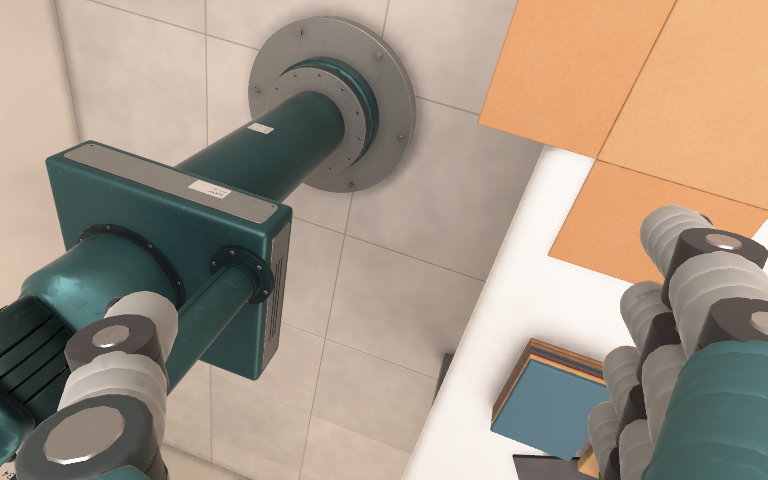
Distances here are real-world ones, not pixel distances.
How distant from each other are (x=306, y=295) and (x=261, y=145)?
3.059 feet

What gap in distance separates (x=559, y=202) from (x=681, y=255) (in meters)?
0.452

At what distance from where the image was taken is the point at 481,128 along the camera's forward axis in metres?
1.233

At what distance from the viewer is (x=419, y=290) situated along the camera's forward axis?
5.140 ft

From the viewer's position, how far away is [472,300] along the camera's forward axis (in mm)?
1528

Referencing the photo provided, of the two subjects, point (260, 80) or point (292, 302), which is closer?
point (260, 80)

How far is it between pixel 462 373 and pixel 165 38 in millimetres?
1260

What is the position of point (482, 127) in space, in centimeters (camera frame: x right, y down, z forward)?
(26.0, -29.7, 123.1)

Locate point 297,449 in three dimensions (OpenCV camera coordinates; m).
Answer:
(-0.421, 1.020, 2.271)

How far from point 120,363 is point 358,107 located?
3.604ft

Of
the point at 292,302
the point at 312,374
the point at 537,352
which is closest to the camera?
the point at 537,352

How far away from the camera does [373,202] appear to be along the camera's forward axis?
1.440m

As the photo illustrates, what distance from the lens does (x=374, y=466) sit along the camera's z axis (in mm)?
2168

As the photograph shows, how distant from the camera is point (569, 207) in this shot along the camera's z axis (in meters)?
0.529

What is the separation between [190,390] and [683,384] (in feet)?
8.223

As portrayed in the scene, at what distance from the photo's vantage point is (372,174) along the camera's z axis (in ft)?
4.393

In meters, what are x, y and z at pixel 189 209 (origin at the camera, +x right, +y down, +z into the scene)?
(-0.240, -0.038, 0.576)

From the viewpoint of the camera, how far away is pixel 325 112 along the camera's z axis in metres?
1.103

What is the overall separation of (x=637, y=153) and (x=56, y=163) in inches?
27.15

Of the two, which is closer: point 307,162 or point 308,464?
point 307,162

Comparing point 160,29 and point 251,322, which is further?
point 160,29

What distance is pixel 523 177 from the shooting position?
4.168 ft

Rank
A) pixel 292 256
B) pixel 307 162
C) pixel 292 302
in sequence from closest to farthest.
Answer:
pixel 307 162
pixel 292 256
pixel 292 302
